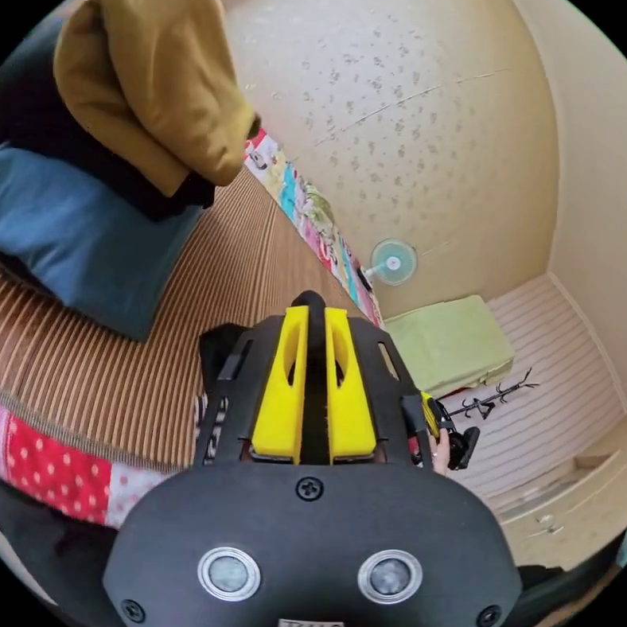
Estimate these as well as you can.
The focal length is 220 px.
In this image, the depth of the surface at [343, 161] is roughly 168 centimetres.
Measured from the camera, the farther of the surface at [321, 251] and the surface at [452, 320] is the surface at [452, 320].
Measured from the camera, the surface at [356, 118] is 138 centimetres away.
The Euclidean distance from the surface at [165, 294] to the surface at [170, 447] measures 27 centimetres.
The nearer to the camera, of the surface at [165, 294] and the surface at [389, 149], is the surface at [165, 294].
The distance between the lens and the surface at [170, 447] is 27 centimetres.
